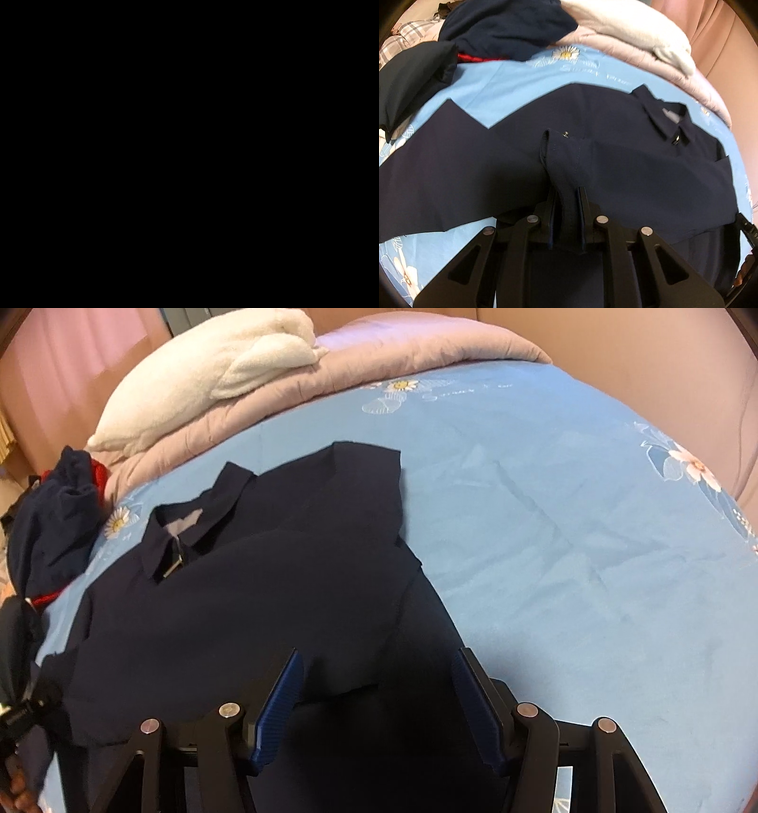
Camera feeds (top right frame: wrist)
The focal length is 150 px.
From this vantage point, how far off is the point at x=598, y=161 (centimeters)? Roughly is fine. Along the camera's viewing axis, the point at x=598, y=161 is 16 centimeters out.
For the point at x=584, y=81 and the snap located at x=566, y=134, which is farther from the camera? Of the point at x=584, y=81 and the snap located at x=566, y=134, the camera is farther from the point at x=584, y=81.
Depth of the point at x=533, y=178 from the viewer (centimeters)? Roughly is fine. The distance from the camera to the point at x=533, y=178 is 12 centimeters.
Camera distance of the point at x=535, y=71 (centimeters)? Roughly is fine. Measured from the camera, the point at x=535, y=71 is 26 centimeters away.
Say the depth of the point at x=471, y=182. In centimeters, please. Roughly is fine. The point at x=471, y=182 is at a depth of 10 centimeters.
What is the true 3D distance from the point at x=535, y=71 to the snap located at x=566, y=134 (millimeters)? Straight-line distance, the point at x=535, y=71 to the snap located at x=566, y=134: 190 millimeters.
